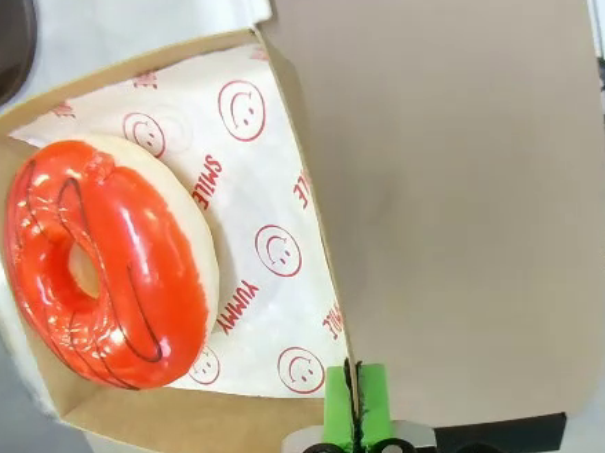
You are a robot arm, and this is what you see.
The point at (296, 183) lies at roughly 0.144 meters from the camera.
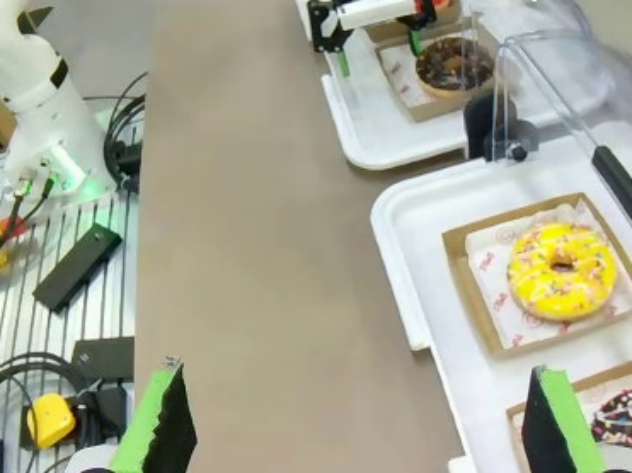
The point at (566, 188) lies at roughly 0.558 meters from the camera.
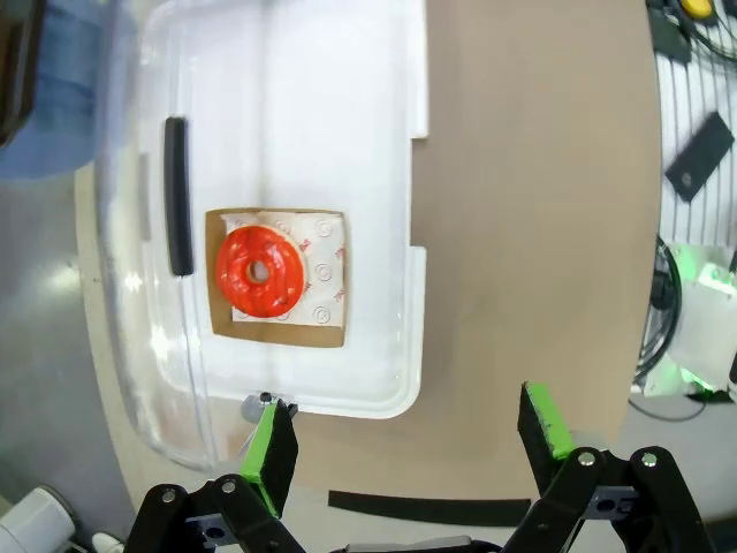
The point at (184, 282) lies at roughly 0.439 meters from the camera.
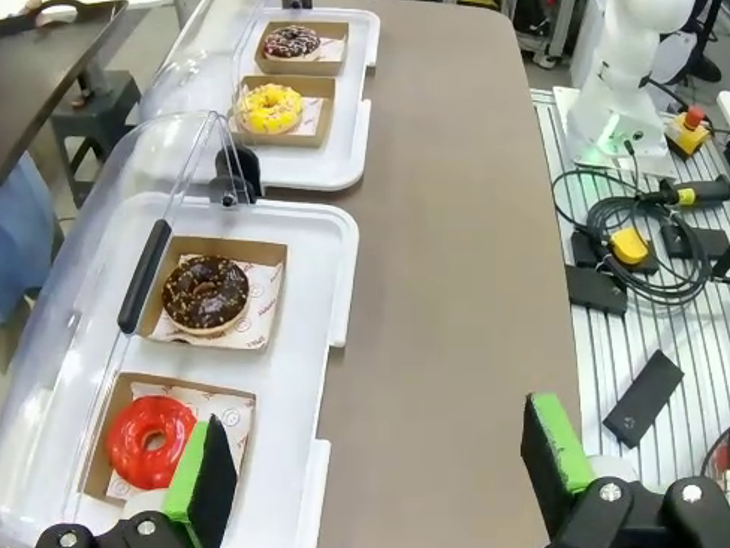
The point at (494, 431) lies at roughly 0.512 meters from the camera.
